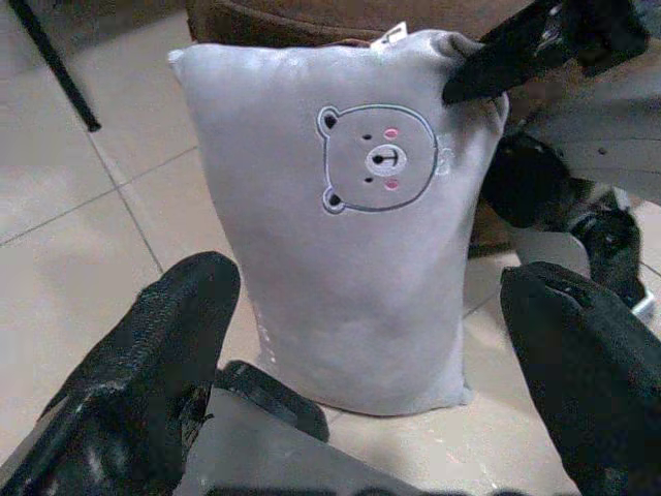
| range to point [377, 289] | 361 millimeters |
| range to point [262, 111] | 316 millimeters |
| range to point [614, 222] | 447 millimeters |
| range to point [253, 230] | 366 millimeters |
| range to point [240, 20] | 425 millimeters |
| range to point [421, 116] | 282 millimeters |
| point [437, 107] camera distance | 280 millimeters |
